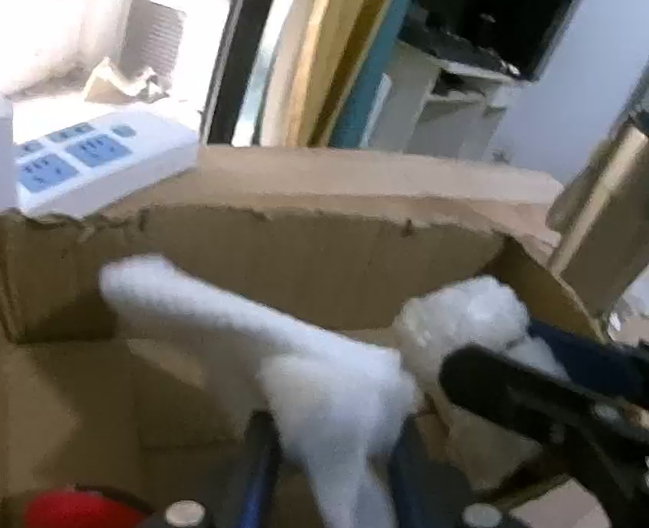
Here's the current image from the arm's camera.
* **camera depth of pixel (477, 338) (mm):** 142
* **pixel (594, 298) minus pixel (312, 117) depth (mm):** -600
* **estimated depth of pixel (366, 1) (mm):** 852
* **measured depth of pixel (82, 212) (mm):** 245
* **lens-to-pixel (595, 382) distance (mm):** 141
